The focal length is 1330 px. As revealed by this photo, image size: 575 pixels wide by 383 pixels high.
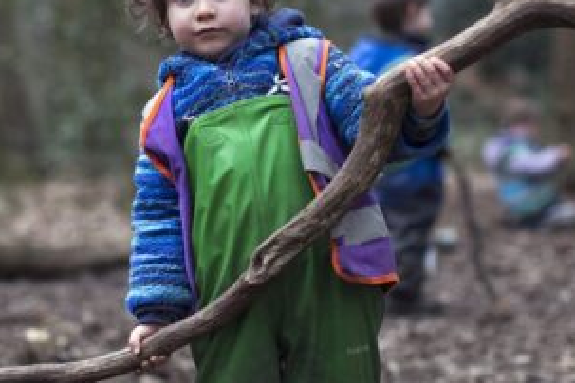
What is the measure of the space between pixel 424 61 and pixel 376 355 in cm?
75

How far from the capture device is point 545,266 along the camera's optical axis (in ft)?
27.2

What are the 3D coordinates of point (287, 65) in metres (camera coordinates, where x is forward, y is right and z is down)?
(3.18, 0.00, -0.30)

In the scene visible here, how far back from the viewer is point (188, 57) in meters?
3.26

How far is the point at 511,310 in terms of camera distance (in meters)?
7.03

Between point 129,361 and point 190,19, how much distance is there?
0.83m

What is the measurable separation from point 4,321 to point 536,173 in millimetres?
4497

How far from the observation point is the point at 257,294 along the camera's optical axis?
9.86 feet

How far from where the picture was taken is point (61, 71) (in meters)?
12.5

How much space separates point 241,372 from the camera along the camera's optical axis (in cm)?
312

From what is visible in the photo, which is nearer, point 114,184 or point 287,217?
point 287,217

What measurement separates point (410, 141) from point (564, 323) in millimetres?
3799

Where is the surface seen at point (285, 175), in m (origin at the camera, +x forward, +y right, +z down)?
(3.13, 0.00, -0.04)

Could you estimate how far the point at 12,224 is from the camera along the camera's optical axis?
10904mm

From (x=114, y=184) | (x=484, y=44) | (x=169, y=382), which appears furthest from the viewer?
(x=114, y=184)

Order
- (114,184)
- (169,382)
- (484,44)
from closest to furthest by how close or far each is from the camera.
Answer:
1. (484,44)
2. (169,382)
3. (114,184)

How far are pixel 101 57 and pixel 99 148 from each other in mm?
1077

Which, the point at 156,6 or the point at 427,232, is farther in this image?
the point at 427,232

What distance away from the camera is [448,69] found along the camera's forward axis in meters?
2.91

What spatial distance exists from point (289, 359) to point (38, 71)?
625 inches

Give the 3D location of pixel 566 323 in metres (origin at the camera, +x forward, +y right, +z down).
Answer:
(6.62, 1.38, 0.65)

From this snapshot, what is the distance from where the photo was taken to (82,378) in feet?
10.1
